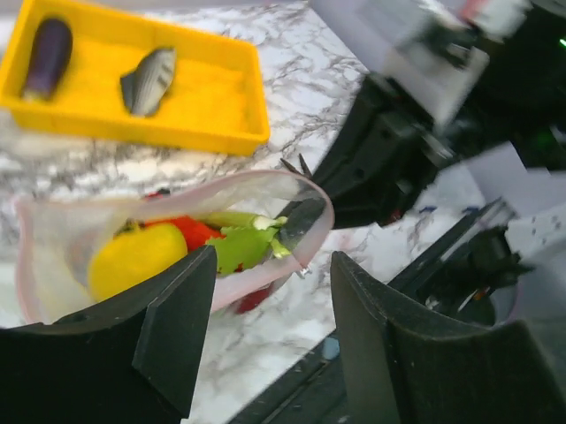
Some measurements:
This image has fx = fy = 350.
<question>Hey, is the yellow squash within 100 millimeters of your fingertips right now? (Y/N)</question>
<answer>N</answer>
